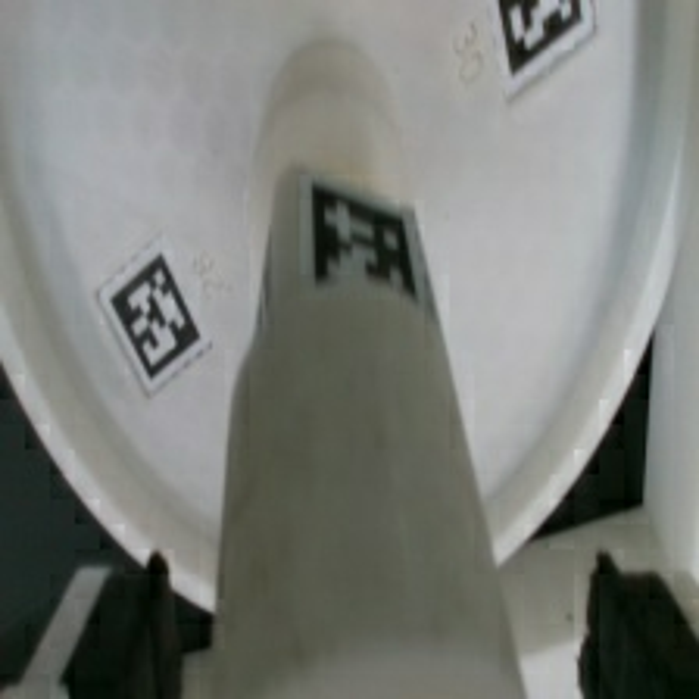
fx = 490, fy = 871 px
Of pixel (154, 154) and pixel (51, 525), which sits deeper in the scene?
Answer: pixel (51, 525)
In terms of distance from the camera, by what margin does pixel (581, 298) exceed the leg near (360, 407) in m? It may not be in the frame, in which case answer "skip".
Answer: 0.094 metres
